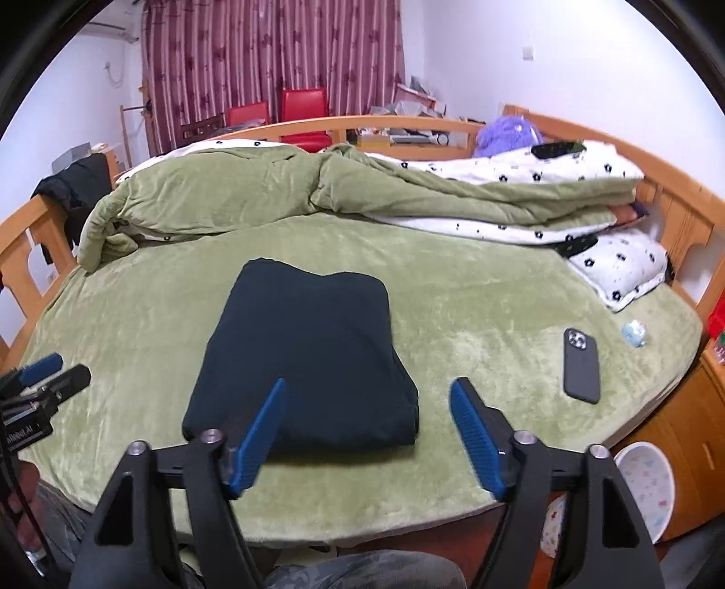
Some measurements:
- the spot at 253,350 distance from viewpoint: 35.3 cm
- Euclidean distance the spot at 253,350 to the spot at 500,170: 79.3 cm
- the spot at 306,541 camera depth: 22.2 cm
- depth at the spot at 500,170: 69.0 cm
